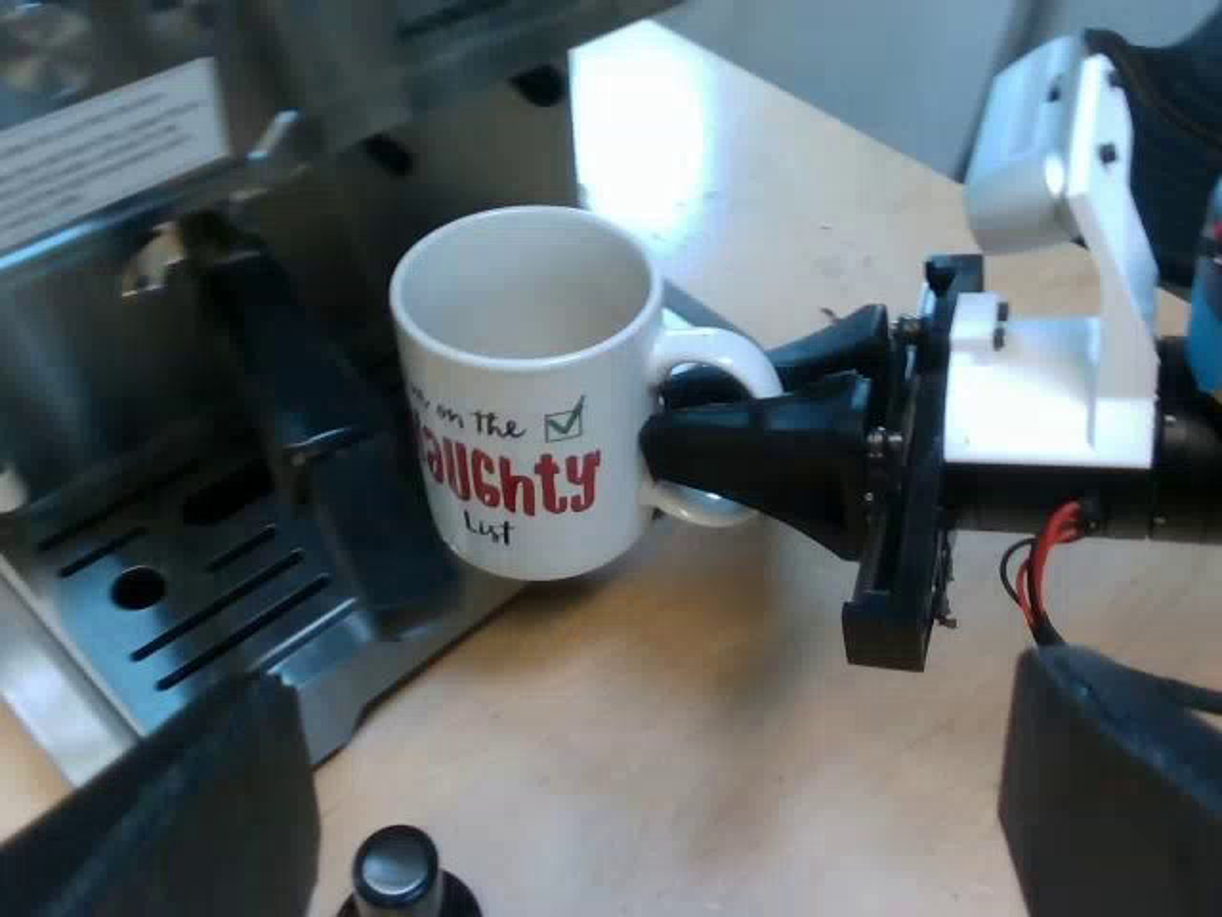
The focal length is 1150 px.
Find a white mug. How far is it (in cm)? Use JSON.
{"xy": [514, 413], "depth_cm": 32.4}
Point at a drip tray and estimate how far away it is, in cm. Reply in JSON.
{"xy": [209, 575], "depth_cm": 40.6}
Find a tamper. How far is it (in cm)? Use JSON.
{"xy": [398, 870], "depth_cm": 32.9}
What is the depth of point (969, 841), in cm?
42.2
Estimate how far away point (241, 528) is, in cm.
42.1
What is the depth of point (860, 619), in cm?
28.9
